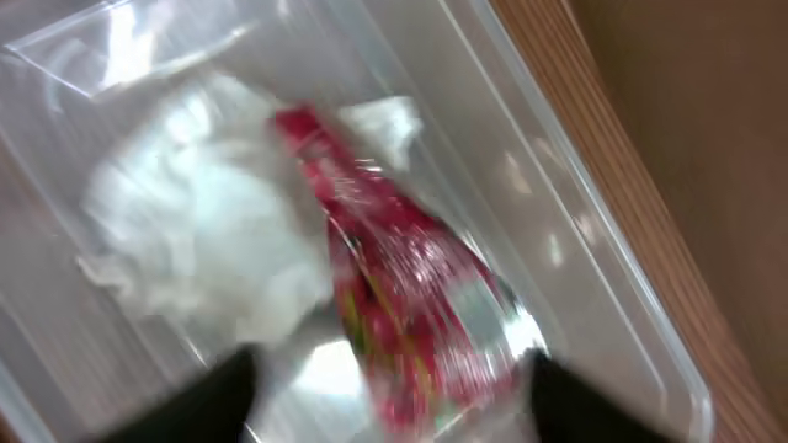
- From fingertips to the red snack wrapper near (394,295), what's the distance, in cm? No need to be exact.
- About 8 cm
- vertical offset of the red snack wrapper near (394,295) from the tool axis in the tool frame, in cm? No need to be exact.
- 3 cm down
